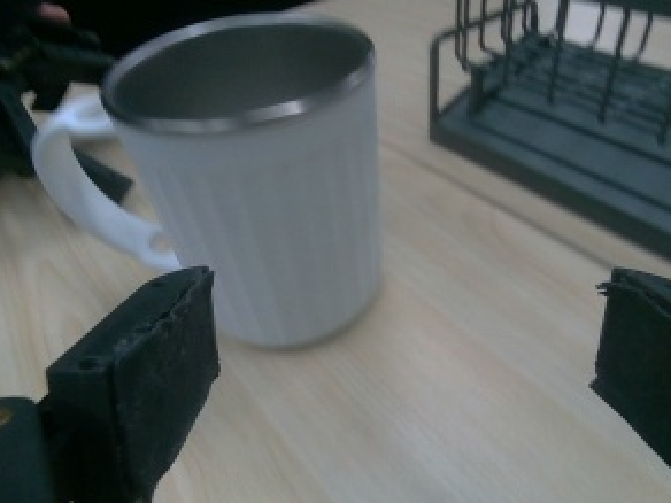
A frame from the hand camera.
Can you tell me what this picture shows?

A white mug with a metallic rim stands on a light wood-grain surface near a dark wire rack, with my gripper's dark fingers at the edges.

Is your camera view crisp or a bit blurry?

A bit blurry

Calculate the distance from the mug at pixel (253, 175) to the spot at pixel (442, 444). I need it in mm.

approx. 107 millimetres

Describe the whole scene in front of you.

I'm looking at a pale wood-grain surface with a ribbed white mug on it, its handle pointing to the left. A dark rack with wire prongs sits at the upper right, and some dark equipment is at the upper left. The worn black fingers of my gripper show at the lower left and right.

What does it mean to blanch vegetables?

Boil briefly, then chill in ice water

